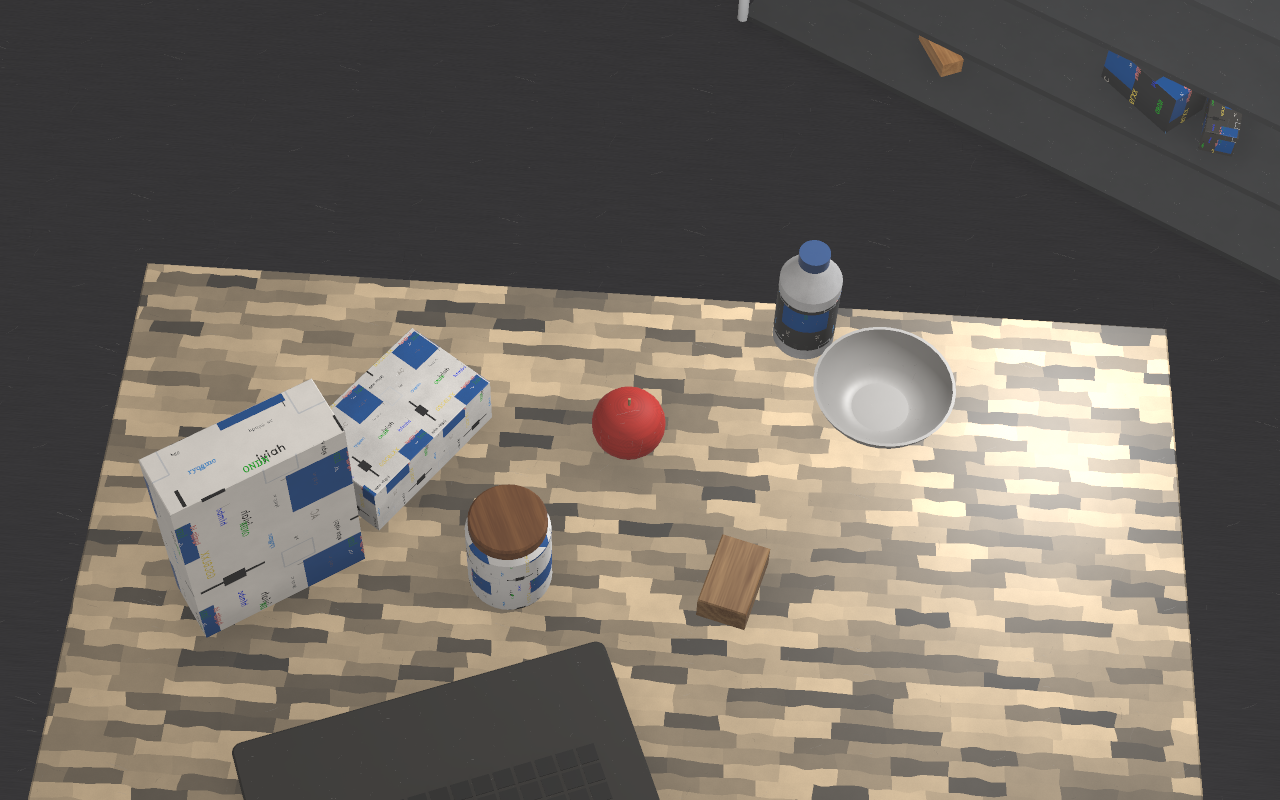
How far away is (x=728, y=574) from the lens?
2.061 metres

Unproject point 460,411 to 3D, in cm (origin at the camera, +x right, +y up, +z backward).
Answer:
(-16.7, -1.1, -211.1)

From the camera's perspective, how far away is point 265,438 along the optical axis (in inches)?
74.89

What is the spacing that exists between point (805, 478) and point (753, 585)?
14.6 centimetres

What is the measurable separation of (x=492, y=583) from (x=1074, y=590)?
53.6cm

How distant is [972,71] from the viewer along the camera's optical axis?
10.565 feet

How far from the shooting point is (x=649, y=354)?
2.226 metres

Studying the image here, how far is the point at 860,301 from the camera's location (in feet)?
9.877

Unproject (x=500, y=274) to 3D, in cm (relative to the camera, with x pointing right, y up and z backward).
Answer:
(-18.5, 16.7, -302.0)

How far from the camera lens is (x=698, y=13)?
3.281 metres

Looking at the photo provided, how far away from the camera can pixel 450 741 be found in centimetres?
198.5

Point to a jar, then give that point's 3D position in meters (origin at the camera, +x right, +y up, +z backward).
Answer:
(508, 547), at (-0.115, -0.129, -1.983)

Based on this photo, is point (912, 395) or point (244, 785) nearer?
point (244, 785)

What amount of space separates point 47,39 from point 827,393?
1542mm

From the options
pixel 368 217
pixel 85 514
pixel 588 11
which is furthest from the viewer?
pixel 588 11

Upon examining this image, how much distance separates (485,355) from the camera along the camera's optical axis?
222.0cm

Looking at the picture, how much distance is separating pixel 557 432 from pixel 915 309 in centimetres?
95.4

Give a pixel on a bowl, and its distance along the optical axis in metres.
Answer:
[884,387], 2.206 metres

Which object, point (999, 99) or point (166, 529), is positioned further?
point (999, 99)
